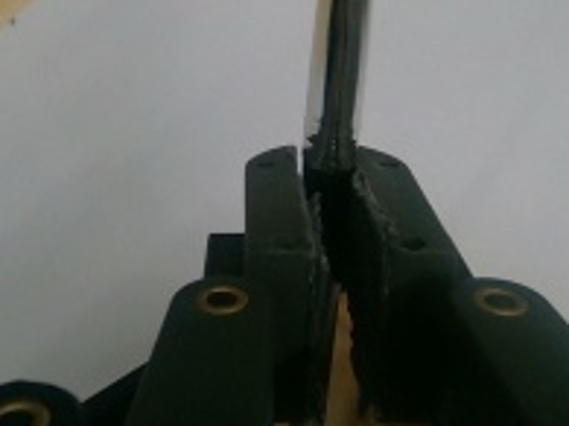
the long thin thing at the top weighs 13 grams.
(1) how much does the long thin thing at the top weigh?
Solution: it weighs 13 grams.
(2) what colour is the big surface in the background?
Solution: it's a pale grey or off-white.
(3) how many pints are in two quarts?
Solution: there are four pints in two quarts.
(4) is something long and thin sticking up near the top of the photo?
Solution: yes, there's a long thin thing sticking up there.
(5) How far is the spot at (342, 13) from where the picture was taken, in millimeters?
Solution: About 89 mm
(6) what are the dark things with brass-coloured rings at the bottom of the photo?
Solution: parts of a gripper
